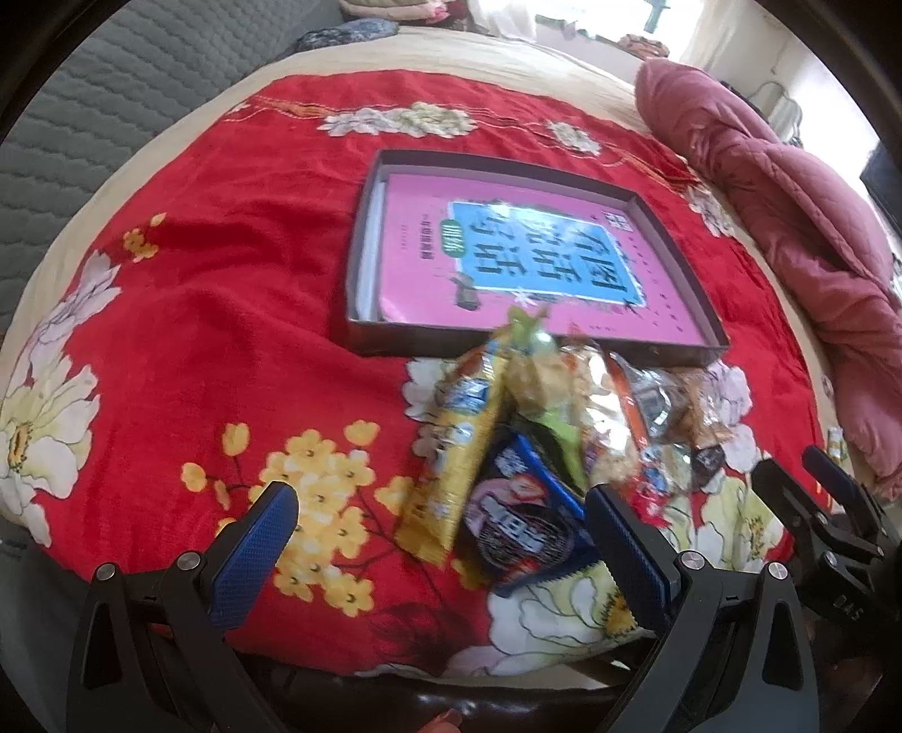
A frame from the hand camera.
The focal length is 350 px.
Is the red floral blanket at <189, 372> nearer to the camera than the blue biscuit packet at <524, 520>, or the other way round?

The blue biscuit packet.

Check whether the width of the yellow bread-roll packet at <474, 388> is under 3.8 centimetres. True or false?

True.

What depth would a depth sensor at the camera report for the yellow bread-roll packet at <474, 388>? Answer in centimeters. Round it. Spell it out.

Sixteen centimetres.

